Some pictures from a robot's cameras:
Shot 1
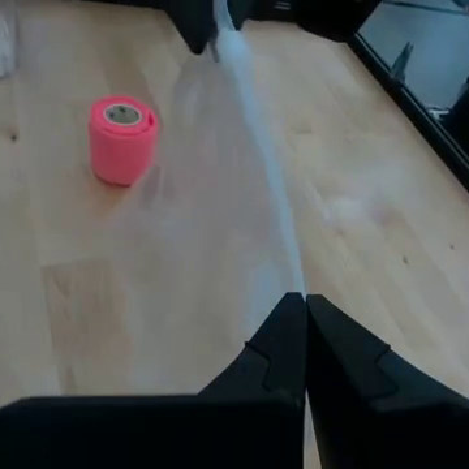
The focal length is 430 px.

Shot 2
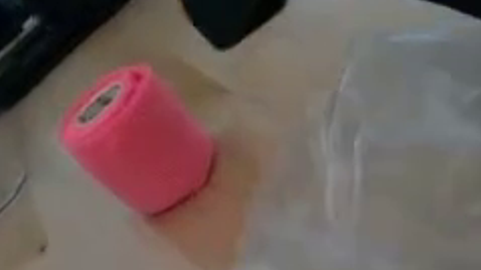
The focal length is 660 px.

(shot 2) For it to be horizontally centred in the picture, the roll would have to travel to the right.
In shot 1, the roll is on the left.
